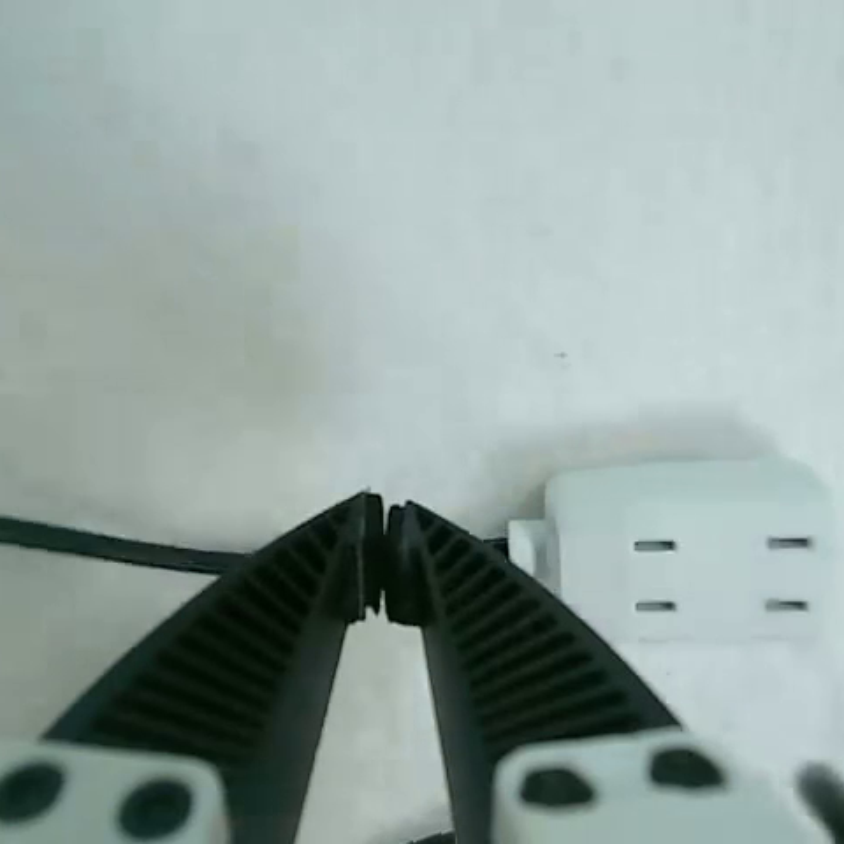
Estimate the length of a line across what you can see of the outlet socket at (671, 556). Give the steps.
Real size ~ 3.4 cm
Edge pixels: (671, 462), (672, 641)
Size in the image = sqrt((672 - 671)**2 + (641 - 462)**2) = 179 px
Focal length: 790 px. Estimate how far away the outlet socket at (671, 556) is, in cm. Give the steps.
Distance = focal length * real size / size in the image = 790 * 3.4 / 179 = 15.0 cm
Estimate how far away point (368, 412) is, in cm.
15.6
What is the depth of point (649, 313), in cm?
14.8
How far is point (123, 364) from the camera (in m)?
0.16
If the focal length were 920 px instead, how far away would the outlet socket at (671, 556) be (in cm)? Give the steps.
Distance = focal length * real size / size in the image = 920 * 3.4 / 179 = 17.5 cm
